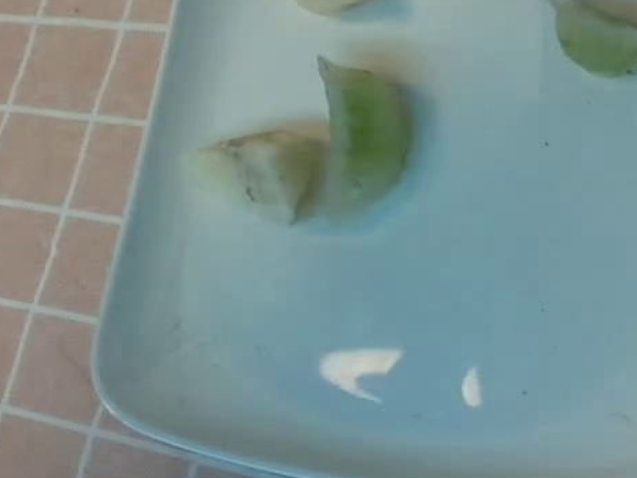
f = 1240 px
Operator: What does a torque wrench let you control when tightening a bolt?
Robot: How much turning force is applied
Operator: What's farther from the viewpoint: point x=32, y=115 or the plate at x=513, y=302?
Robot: point x=32, y=115
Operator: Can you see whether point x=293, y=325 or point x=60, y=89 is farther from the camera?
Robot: point x=60, y=89
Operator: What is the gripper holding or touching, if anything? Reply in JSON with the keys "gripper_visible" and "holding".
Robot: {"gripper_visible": false, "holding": null}
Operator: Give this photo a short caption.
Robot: Green and pale pieces on a plate
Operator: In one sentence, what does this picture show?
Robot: A pale, glossy plate with rounded corners sits on a pinkish tiled surface, with a few green and whitish pieces of what looks like food on it.
